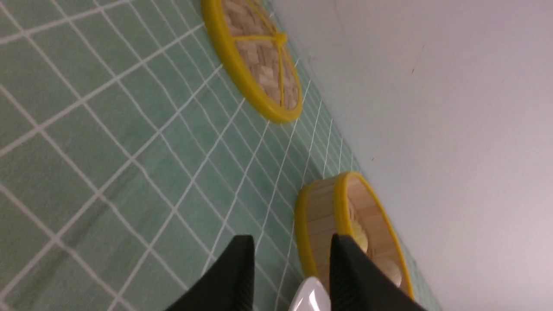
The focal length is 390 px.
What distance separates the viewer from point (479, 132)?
0.781m

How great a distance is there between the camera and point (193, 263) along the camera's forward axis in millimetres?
276

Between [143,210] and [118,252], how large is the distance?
1.40 inches

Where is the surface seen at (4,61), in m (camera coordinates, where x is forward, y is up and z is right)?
(0.202, 0.051, -0.142)

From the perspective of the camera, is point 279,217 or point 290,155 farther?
point 290,155

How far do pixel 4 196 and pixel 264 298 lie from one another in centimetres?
22.7

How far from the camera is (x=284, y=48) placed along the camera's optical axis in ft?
1.908

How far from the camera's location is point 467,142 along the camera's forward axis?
2.626 ft

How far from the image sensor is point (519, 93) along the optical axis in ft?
2.354

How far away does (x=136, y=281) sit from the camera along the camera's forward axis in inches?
8.88

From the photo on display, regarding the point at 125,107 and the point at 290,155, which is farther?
the point at 290,155

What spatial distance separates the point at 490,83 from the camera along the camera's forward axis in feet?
2.369

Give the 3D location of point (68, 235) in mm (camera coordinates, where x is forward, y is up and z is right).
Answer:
(199, -38, -107)

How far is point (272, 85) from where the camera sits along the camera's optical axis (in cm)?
52.0

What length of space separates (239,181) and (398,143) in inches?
21.75

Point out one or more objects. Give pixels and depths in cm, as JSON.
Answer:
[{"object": "basket", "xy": [317, 224], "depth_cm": 44.7}]

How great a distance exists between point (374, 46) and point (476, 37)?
0.174 meters

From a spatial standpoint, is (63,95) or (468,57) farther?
(468,57)
